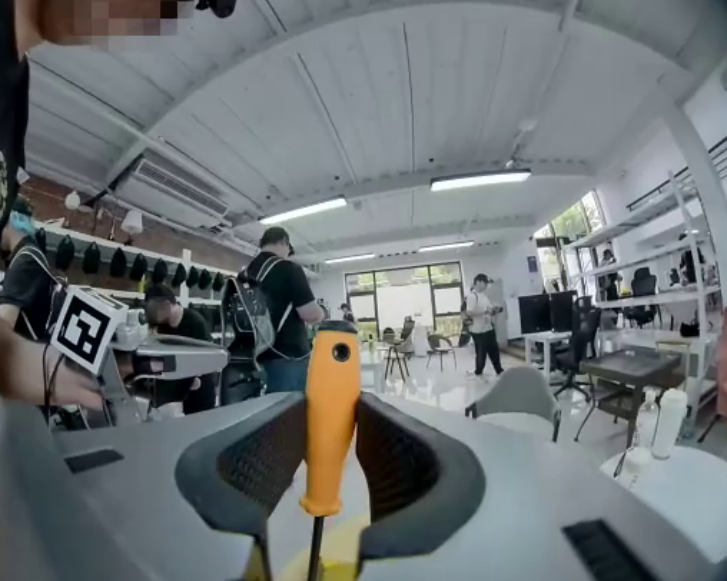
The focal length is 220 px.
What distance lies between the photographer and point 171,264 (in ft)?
5.746

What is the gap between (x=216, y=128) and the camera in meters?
1.427

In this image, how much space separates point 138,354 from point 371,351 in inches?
85.48

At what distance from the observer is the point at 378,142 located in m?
2.029

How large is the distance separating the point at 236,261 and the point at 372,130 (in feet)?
10.664

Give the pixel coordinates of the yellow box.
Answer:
(335, 561)

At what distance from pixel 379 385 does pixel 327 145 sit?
2393 millimetres

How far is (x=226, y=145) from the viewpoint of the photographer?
167.8 cm

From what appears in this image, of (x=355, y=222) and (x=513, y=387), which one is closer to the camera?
(x=513, y=387)

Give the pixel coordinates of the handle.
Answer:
(328,417)

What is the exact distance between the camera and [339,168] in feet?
7.861

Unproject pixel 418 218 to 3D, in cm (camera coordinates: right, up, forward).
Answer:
(106.9, 137.1, 401.0)

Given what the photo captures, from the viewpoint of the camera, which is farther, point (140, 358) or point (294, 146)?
point (294, 146)

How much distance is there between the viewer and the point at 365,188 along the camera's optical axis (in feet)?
8.784

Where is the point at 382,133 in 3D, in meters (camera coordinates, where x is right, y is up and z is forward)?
(0.233, 1.568, 1.902)

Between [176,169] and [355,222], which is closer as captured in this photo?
[176,169]

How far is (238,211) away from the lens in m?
2.959

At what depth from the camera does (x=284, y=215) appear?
2571 millimetres

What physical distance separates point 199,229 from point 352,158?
2.489 meters
